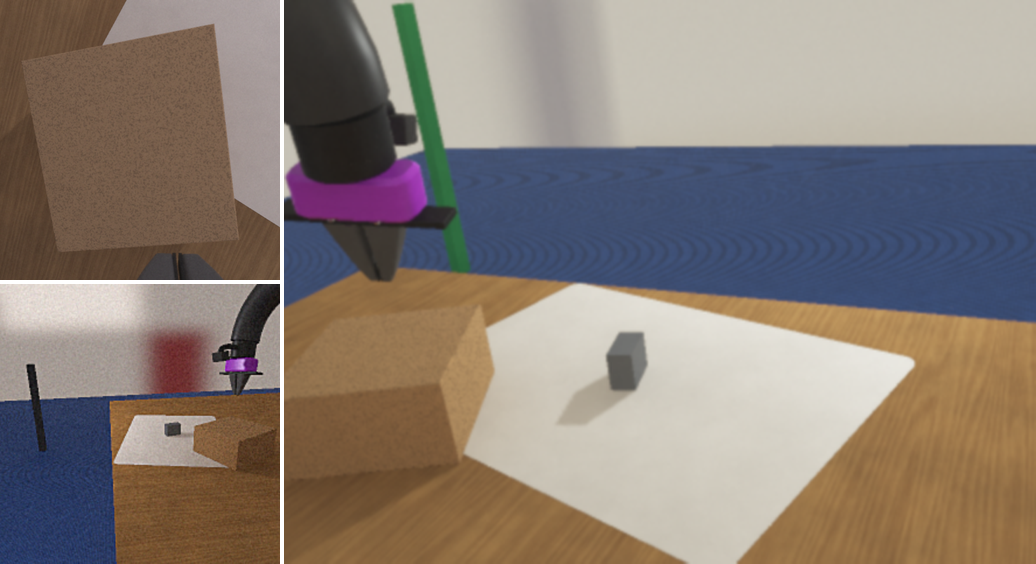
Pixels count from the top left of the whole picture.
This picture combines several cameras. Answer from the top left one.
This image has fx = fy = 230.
The spot at pixel (x=177, y=235) lies at a distance from the box at (x=134, y=142) of about 7.5 cm.
Between the spot at pixel (x=112, y=251) and the box at (x=134, y=142), the nearer to the camera turns out to be the box at (x=134, y=142).
For the spot at pixel (x=77, y=268) versus the spot at pixel (x=208, y=183), closer to the camera is the spot at pixel (x=208, y=183).
The depth at the spot at pixel (x=170, y=60) is 15.7 cm.
The spot at pixel (x=22, y=97) lies at roughly 25.9 cm from the camera.
In this image, the depth of the spot at pixel (x=177, y=235) is roughly 16.9 cm.
Measured from the camera, the spot at pixel (x=136, y=181) is 17.0 cm away.
